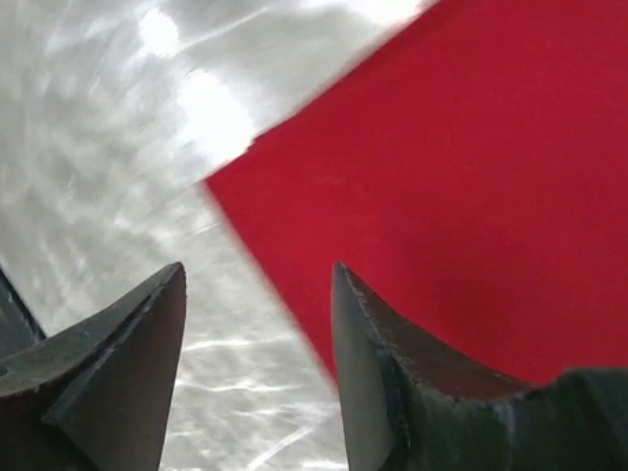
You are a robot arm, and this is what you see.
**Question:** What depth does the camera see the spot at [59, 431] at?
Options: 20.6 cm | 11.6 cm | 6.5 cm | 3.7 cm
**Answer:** 6.5 cm

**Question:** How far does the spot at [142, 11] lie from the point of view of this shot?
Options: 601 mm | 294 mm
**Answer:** 294 mm

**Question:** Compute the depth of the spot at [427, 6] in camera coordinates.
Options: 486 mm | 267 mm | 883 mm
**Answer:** 267 mm

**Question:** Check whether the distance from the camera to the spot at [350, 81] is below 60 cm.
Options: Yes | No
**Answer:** Yes

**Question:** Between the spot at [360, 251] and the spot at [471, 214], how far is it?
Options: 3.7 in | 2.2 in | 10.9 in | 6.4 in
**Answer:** 2.2 in

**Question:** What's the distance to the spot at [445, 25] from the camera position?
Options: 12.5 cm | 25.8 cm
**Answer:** 25.8 cm

